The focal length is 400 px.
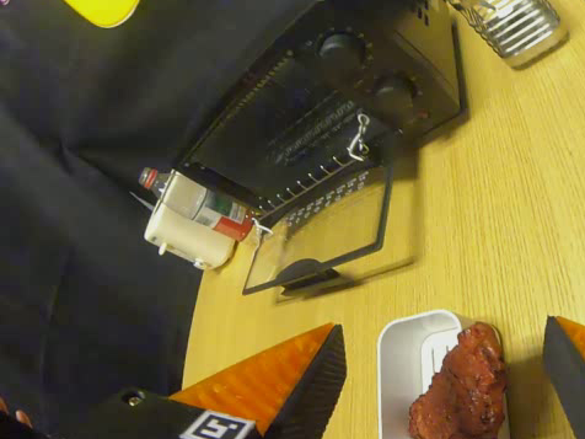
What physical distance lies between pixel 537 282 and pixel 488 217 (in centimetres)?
7.7

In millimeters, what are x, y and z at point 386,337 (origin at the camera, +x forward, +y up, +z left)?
(245, -89, -56)

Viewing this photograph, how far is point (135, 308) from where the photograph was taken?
3.843 ft

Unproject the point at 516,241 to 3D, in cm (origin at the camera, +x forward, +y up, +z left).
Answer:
(23.4, -2.1, -14.8)

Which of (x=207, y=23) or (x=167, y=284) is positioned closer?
(x=207, y=23)

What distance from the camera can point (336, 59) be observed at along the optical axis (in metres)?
0.29

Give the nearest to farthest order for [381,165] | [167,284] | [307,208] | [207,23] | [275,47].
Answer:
[275,47] < [381,165] < [307,208] < [207,23] < [167,284]

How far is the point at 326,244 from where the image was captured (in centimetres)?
42.1

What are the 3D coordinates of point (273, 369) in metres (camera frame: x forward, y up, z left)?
(0.121, -0.054, 0.010)

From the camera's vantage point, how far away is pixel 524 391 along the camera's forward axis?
182 millimetres

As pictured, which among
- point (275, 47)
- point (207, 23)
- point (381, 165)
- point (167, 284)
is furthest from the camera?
point (167, 284)

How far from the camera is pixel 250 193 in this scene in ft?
1.75

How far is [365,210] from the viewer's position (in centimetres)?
38.3

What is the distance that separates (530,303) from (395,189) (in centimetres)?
21.3

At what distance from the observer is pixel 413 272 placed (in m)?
0.32

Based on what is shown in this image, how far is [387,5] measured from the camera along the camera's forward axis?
0.994 feet

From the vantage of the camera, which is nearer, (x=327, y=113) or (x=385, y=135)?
(x=385, y=135)

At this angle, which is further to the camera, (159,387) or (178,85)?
(159,387)

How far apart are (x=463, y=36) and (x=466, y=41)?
0.050 ft

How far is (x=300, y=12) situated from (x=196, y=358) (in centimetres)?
71.6

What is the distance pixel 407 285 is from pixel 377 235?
5.5 centimetres

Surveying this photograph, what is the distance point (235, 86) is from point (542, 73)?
0.938 ft

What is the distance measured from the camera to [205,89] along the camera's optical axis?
79.1cm
